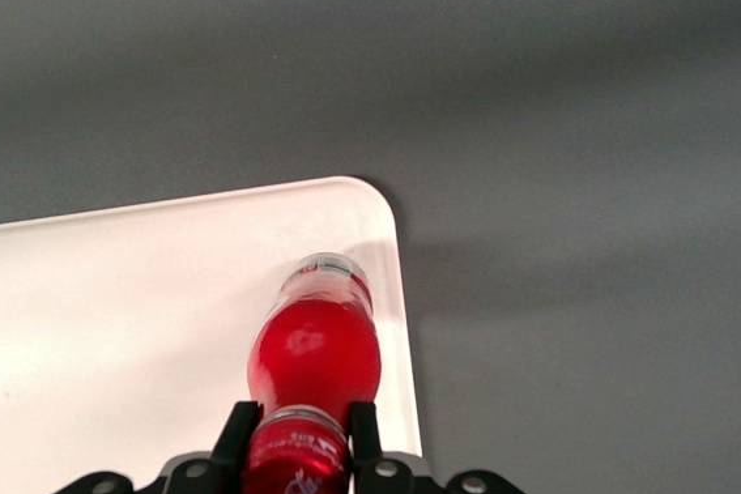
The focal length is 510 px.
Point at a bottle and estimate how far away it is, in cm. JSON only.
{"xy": [315, 356], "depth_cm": 16.5}
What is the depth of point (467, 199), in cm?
31.6
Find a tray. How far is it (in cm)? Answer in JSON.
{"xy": [77, 345], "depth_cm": 35.9}
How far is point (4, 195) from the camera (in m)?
0.341
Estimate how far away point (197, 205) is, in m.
0.331
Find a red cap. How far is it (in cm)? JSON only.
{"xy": [294, 478], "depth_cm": 11.6}
